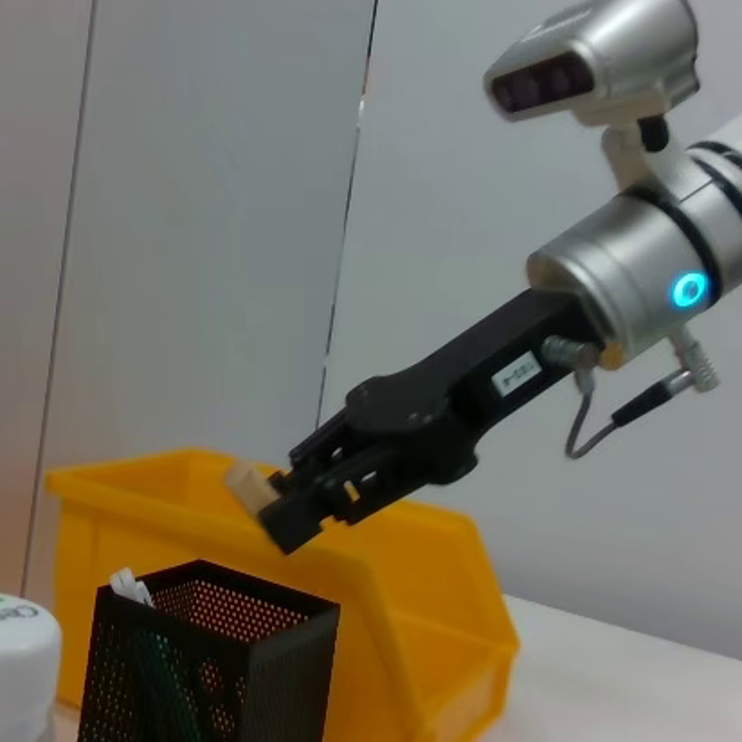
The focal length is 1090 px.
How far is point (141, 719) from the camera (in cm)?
40.8
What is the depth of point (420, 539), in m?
0.595
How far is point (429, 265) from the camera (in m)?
0.971
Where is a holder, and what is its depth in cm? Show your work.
Position in the image: (211, 654)
Edge pixels: (89, 652), (334, 652)
Apparent span = 334 - 89 = 245 px
Actual span ~ 9.7 cm
Depth = focal length * actual span / apparent span = 1090 * 9.7 / 245 = 43.2 cm
